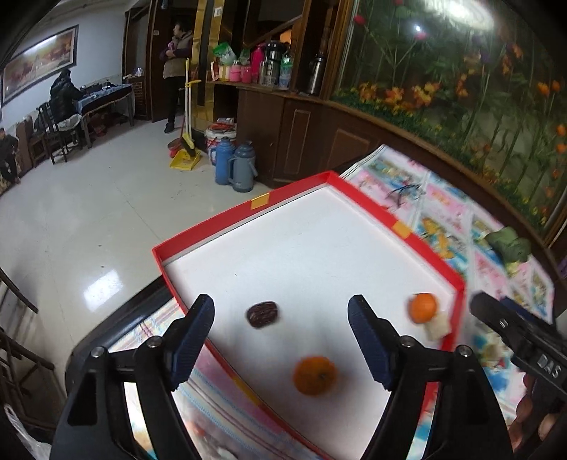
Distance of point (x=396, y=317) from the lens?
Roughly 7.6 inches.

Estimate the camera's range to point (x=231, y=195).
Roughly 60.8 inches.

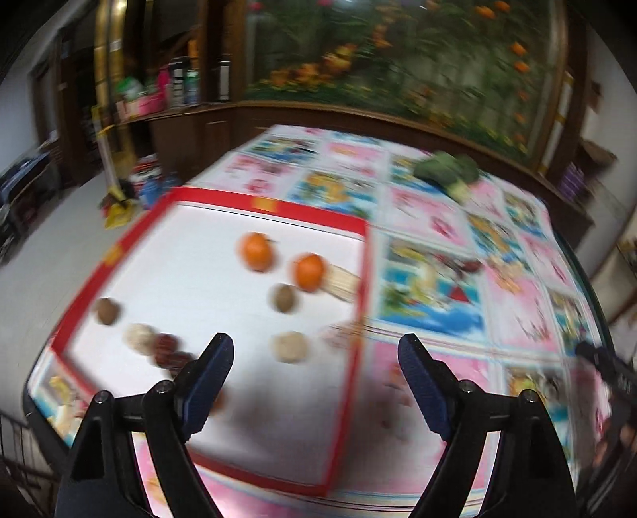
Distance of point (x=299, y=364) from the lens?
Roughly 7.0 inches.

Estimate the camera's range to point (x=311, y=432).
Roughly 5.6 inches.

